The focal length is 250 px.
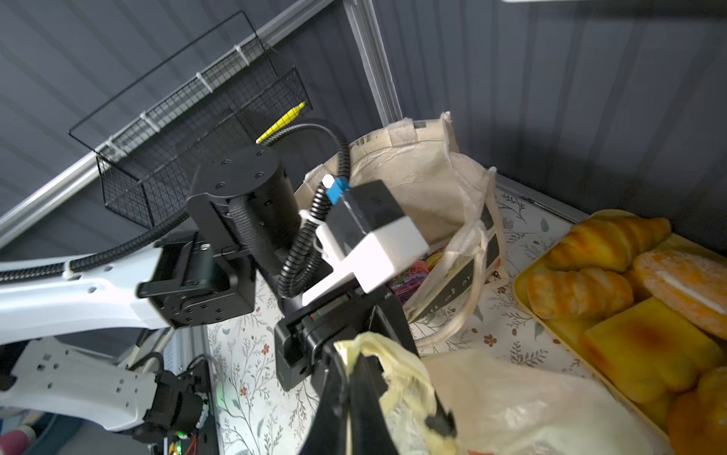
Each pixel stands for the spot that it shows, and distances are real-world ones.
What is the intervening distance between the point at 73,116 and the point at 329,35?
0.514m

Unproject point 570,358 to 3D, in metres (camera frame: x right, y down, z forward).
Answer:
(0.294, 0.171, 0.340)

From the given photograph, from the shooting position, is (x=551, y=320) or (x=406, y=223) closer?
(x=406, y=223)

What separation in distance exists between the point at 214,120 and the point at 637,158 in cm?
71.3

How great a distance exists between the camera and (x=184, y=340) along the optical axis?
0.647m

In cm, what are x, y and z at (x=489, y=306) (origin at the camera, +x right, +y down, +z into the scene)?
(22.5, 12.9, 41.4)

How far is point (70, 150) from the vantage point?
0.461 meters

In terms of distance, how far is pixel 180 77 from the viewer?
0.486m

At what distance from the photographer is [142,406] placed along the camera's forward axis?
1.274 ft

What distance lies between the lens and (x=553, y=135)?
0.419 m

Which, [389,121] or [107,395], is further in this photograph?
[389,121]

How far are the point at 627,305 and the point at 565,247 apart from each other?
0.314ft

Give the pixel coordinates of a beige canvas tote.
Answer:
[425, 185]

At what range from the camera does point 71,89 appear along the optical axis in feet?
1.398

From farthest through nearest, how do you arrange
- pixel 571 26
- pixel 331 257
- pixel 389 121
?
1. pixel 389 121
2. pixel 571 26
3. pixel 331 257

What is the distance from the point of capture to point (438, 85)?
22.10 inches

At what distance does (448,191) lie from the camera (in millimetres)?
423

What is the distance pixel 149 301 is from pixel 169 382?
13.96 inches
